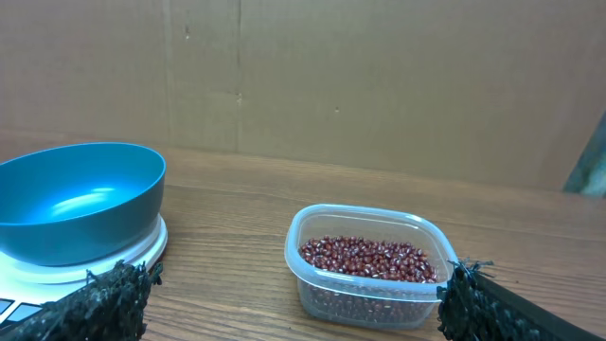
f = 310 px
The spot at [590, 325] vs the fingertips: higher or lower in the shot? In the shot, the spot at [590, 325] appears lower than the fingertips.
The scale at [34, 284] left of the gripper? yep
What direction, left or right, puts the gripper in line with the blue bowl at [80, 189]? The blue bowl at [80, 189]? left.
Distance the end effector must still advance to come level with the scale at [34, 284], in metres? Something like 0.133 m.
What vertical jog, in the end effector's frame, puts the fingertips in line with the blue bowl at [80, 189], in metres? Move 0.108 m down.
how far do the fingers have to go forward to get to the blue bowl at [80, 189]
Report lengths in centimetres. Looks like 25.6 cm.
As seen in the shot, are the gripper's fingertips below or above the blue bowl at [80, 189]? The gripper's fingertips appear below the blue bowl at [80, 189] in the shot.
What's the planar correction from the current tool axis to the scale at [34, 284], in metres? Move 0.240 m left and 0.138 m down.
